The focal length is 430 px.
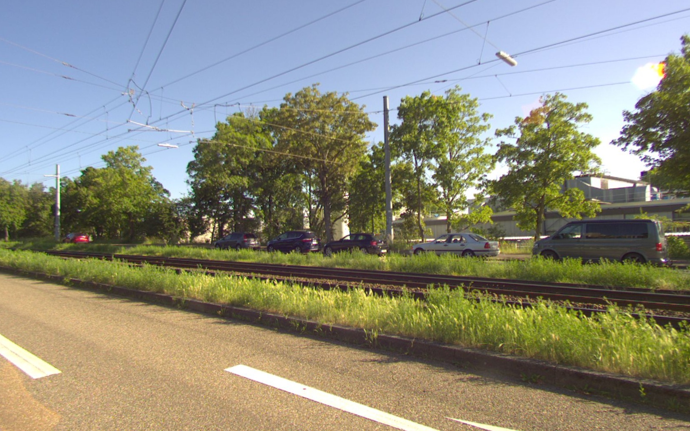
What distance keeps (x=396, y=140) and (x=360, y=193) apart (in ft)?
17.7

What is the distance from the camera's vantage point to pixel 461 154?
36.1m

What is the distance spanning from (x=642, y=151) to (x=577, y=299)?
1581cm

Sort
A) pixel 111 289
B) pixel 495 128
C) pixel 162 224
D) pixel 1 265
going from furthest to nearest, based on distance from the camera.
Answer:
pixel 162 224 → pixel 495 128 → pixel 1 265 → pixel 111 289

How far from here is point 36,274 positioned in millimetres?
14279

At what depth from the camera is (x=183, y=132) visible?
1930 centimetres

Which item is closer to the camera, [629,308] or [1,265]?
[629,308]

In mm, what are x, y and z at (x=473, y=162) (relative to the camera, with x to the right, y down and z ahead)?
(9550, -3796, 32299)

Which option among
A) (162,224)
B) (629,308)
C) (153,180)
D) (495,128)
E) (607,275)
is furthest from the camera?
(153,180)

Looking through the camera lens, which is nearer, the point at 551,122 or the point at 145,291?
the point at 145,291

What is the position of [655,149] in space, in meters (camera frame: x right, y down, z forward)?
(14.75, -3.07, 20.92)

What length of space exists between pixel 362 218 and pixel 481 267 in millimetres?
28645

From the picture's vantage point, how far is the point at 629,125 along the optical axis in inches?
914

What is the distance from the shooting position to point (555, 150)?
27441 mm

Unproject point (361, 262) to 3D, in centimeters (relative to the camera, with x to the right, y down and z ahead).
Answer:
(61, 167, 1579)

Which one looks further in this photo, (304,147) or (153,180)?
(153,180)

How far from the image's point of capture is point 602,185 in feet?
169

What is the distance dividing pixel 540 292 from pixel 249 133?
39017 mm

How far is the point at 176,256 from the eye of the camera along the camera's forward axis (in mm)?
24049

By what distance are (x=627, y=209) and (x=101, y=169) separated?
6341 cm

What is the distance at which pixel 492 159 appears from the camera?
110 feet

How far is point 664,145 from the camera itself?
20.8 m

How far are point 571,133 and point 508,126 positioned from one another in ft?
13.5
